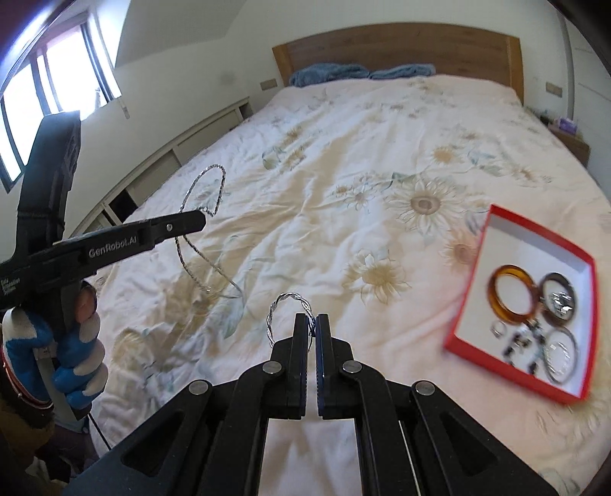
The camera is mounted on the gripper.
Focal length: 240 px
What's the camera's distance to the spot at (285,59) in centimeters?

Approx. 136.7 centimetres.

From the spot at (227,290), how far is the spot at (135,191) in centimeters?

Approx. 142.9 centimetres.

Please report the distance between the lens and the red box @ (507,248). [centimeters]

Approx. 23.8 centimetres.

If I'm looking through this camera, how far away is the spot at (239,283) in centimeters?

Approx. 34.3 centimetres.

